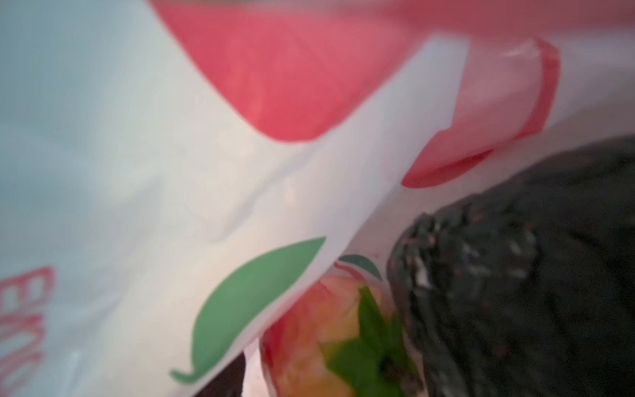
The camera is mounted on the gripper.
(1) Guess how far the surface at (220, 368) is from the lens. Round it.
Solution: about 7 cm
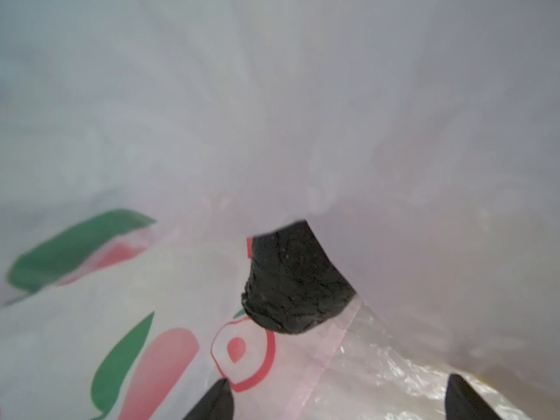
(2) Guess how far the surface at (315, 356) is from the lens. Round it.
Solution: about 18 cm
